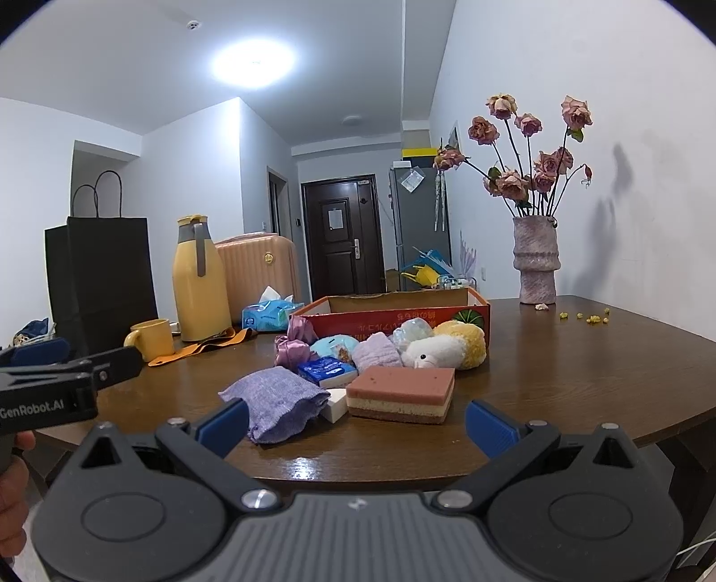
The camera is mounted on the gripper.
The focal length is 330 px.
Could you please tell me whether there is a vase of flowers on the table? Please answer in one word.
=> Yes
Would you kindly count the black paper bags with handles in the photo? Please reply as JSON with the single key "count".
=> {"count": 1}
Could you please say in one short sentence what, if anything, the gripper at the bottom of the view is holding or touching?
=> The gripper is open and isn't holding anything.
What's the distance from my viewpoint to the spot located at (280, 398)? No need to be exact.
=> 31 centimeters
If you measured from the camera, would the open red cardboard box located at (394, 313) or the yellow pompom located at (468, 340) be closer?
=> The yellow pompom
